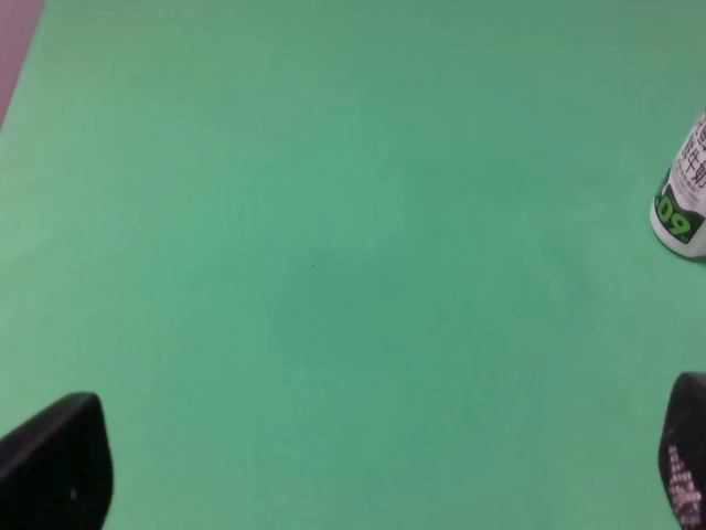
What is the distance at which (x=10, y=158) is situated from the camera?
17.80 inches

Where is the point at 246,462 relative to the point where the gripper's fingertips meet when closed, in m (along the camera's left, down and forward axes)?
(0.061, 0.068, 0.220)

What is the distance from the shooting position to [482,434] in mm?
349

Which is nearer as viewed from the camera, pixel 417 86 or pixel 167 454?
pixel 167 454

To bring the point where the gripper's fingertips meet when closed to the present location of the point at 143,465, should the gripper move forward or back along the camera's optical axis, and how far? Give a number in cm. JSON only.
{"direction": "back", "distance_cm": 2.1}

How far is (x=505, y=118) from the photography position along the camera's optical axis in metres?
0.464

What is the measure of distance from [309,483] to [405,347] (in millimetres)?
90

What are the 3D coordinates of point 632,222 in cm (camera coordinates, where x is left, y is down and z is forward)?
(-16.9, -2.9, 41.6)

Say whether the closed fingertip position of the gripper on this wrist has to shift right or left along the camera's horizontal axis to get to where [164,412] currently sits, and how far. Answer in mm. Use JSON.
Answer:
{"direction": "left", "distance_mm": 36}

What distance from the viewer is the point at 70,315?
390mm

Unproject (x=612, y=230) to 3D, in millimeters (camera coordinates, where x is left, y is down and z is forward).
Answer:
(-155, -24, 413)

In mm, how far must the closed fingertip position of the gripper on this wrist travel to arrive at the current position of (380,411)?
237

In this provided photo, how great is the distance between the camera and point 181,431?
35.0cm

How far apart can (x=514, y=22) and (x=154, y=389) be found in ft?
1.225

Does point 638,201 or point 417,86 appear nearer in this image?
point 638,201

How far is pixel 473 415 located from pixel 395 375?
0.152ft

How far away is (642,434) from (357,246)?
312 mm

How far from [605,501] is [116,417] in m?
0.293

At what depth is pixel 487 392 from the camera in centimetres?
36.1

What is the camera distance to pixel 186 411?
358mm

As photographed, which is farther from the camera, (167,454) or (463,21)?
(463,21)

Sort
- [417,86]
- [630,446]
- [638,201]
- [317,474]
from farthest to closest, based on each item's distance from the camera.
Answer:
[417,86] > [638,201] > [317,474] > [630,446]

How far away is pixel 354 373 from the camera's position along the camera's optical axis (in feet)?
1.205

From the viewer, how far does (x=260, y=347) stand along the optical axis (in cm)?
37.7

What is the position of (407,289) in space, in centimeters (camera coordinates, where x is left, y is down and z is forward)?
(-2.9, 1.2, 39.4)

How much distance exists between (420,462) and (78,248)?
0.795 ft

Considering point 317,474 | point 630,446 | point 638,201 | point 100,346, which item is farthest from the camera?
point 638,201
